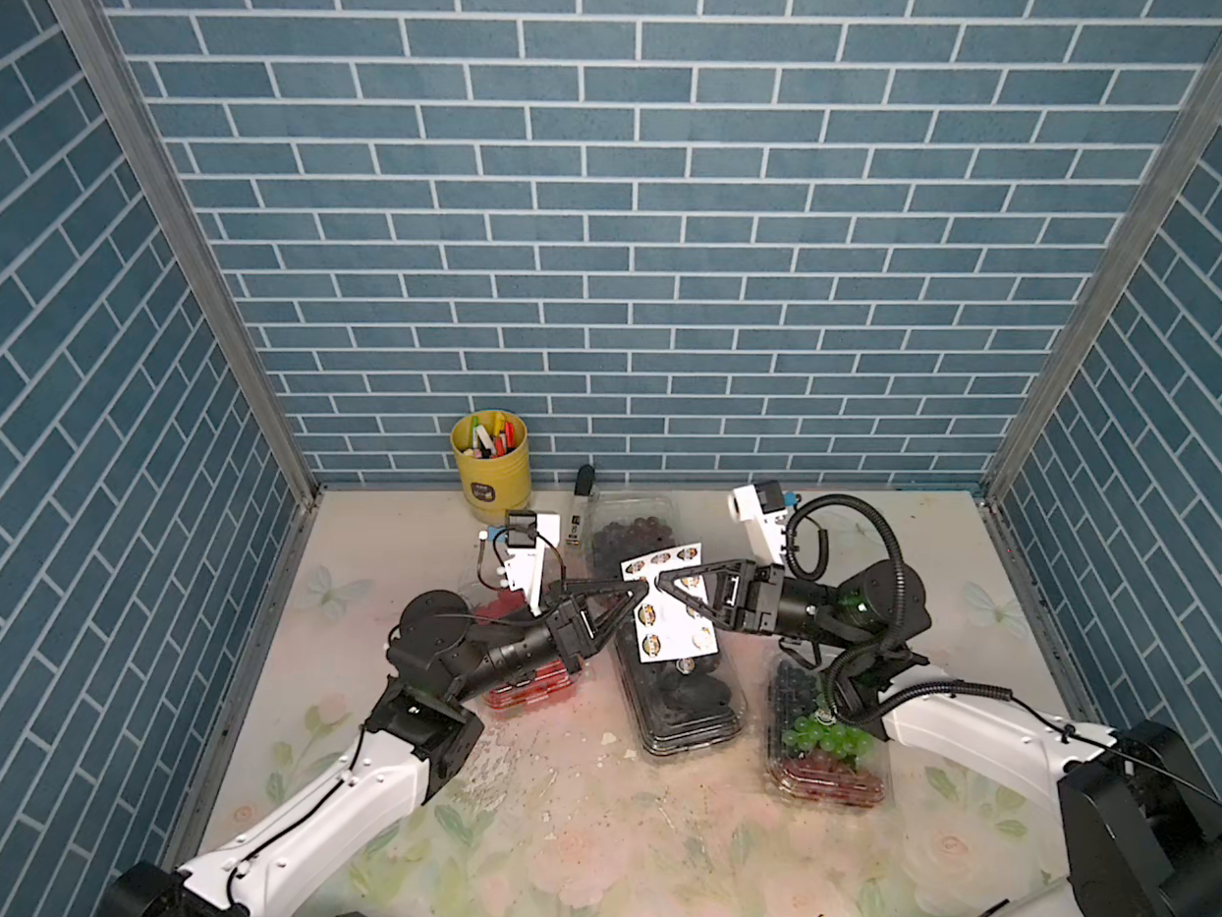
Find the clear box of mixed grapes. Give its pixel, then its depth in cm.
(809, 755), 87.7 cm
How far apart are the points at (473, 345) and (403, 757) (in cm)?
68.2
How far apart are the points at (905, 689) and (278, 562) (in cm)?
99.6
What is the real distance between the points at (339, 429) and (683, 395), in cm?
56.1
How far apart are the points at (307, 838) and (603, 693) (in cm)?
54.5
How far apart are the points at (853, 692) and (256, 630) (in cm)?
89.7
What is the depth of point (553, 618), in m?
0.618
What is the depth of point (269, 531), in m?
1.169
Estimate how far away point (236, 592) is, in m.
1.058
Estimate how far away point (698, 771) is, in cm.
92.1
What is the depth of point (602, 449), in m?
1.217
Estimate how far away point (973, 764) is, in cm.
56.8
